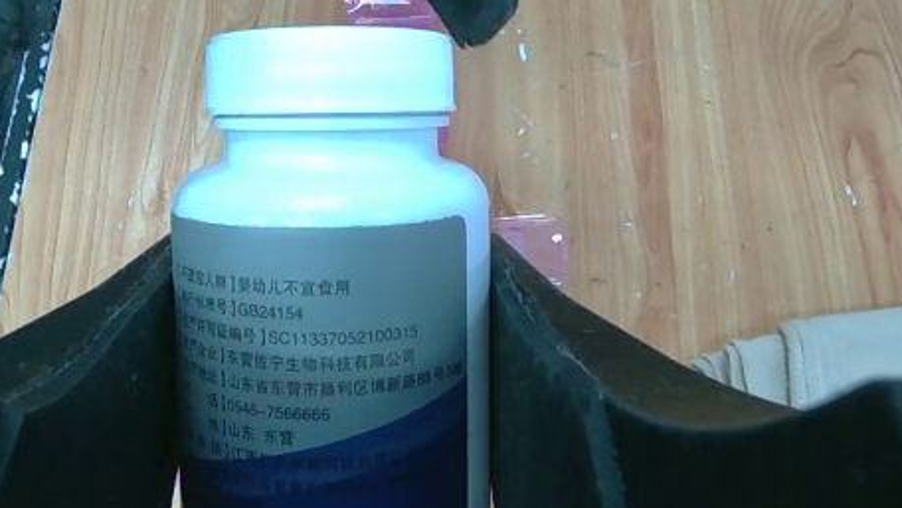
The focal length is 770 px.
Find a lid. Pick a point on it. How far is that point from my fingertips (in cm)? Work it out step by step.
Where the fingertips would meet: pixel (338, 252), depth: about 14.9 cm
Lid: pixel (273, 72), depth: about 10.4 cm
Ahead = object depth - fingertip depth = 10.4 - 14.9 = -4.5 cm
Right of the fingertips: about -0.7 cm
Down from the fingertips: about -3.0 cm
Straight-line distance = sqrt(ahead^2 + right^2 + down^2) = sqrt((-4.5)^2 + (-0.7)^2 + (-3.0)^2) = 5.5 cm
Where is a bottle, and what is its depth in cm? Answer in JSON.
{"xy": [331, 246], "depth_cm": 9.9}
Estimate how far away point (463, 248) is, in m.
0.11
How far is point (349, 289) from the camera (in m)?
0.10
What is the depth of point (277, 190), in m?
0.10
